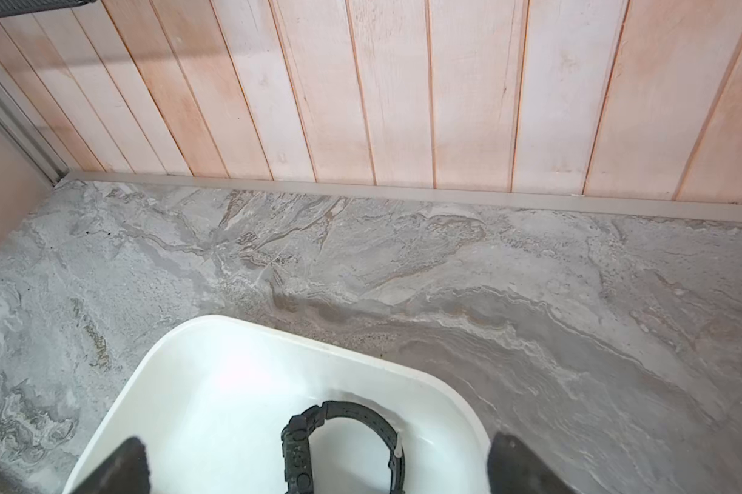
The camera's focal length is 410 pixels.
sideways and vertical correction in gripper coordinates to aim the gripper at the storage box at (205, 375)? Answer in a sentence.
Shift 9.9 cm left and 16.1 cm down.

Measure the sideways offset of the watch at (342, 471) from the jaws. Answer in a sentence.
I'd say 1.1 cm right.

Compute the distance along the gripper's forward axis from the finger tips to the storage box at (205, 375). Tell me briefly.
About 18.6 cm, forward only.

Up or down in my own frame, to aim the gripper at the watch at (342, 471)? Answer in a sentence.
The gripper should go down.

